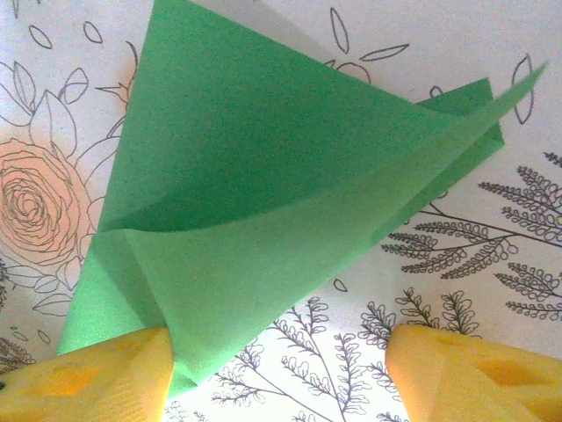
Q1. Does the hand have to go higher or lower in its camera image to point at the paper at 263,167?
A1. Up

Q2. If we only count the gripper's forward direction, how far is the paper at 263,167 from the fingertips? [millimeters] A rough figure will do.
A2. 9 millimetres

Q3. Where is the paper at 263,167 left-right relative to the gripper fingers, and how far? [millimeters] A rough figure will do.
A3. 6 millimetres to the left

